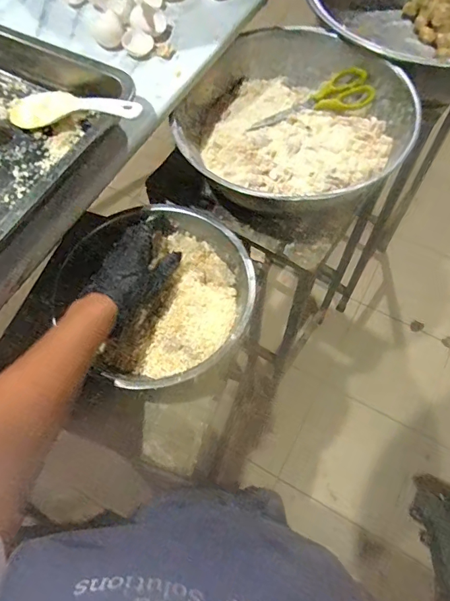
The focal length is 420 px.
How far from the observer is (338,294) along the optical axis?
1303mm

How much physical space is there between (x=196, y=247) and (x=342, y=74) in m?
0.34

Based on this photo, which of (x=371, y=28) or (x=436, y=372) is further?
(x=436, y=372)

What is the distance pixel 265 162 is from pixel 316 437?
0.86m

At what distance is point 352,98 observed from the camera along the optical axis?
0.64 m

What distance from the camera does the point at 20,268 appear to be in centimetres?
43.5

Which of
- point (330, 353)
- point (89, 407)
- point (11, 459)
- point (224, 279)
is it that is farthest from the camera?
point (330, 353)

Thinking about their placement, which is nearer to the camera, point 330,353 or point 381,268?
point 330,353

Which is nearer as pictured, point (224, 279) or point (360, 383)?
point (224, 279)

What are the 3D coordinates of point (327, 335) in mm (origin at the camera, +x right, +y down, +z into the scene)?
(322, 109, 1331)

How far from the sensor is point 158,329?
51.9cm

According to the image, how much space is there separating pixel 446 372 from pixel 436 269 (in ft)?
1.13

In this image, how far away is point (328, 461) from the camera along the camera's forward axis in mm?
1165

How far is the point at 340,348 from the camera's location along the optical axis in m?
1.32

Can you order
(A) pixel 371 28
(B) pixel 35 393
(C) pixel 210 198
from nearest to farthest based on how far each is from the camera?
(B) pixel 35 393 → (C) pixel 210 198 → (A) pixel 371 28

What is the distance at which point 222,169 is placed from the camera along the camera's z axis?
2.052 feet

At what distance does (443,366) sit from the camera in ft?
4.39

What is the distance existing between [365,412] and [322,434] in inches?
5.35

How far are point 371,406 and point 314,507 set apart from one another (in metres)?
0.32

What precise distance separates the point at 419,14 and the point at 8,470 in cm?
96.7

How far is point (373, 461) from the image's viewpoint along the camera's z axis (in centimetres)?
117.4

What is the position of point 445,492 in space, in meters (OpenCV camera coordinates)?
(0.235, 0.205, 0.453)

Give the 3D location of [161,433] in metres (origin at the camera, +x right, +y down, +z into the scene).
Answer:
(-0.075, 0.157, 0.502)
